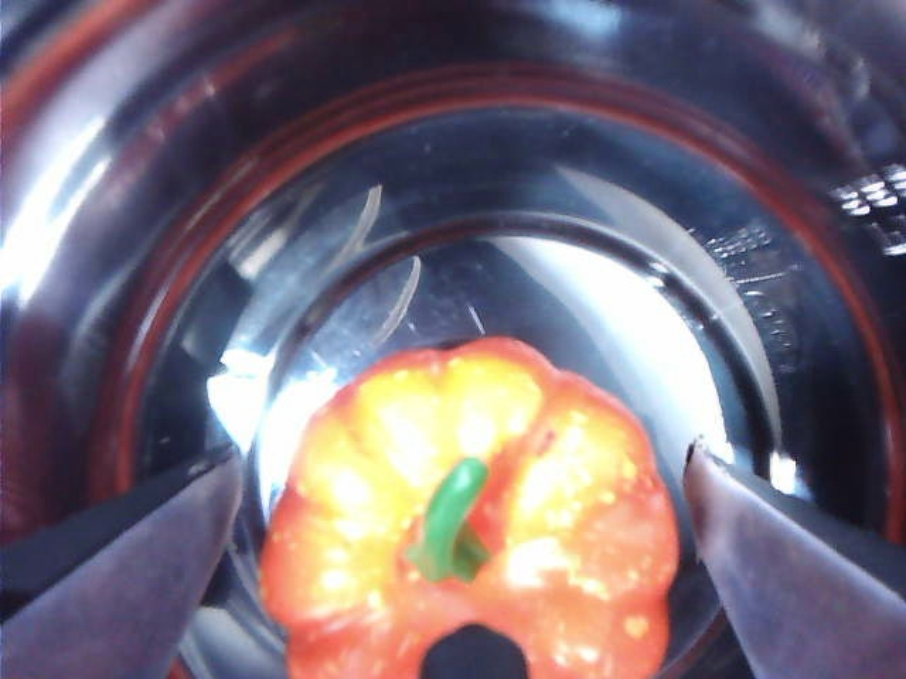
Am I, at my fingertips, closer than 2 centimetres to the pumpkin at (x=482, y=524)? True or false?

false

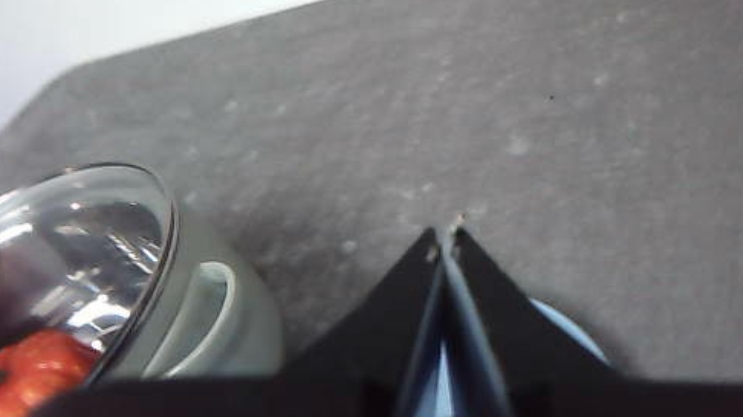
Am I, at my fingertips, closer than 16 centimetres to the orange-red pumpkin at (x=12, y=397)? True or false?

false

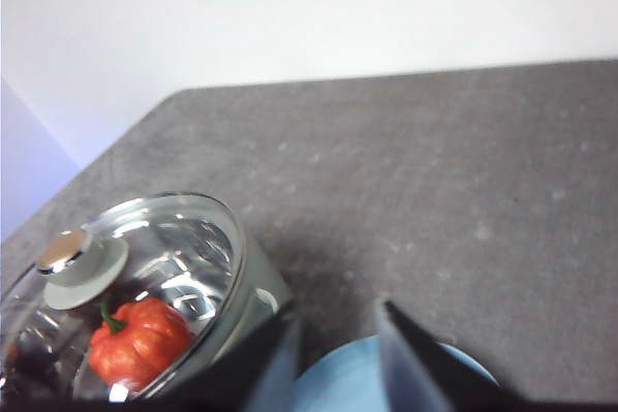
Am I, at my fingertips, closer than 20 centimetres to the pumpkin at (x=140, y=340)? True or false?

false

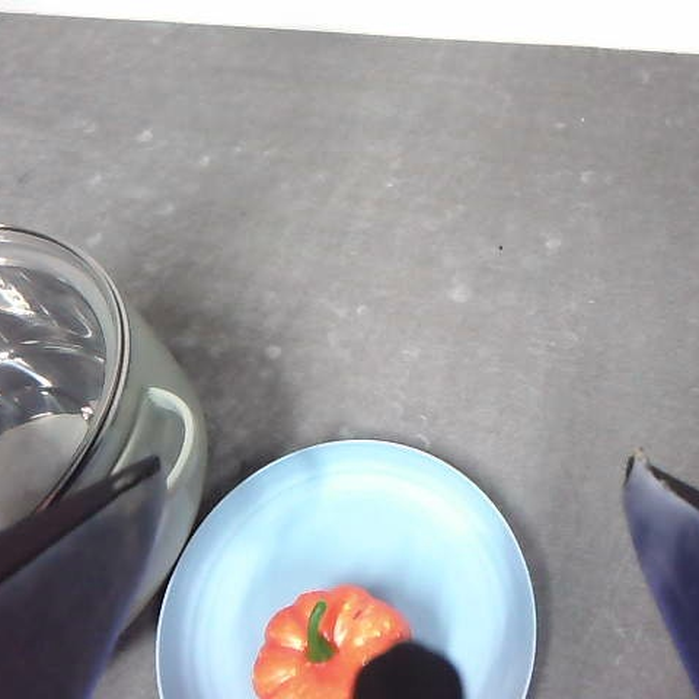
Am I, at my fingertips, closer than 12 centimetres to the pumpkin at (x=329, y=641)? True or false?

false

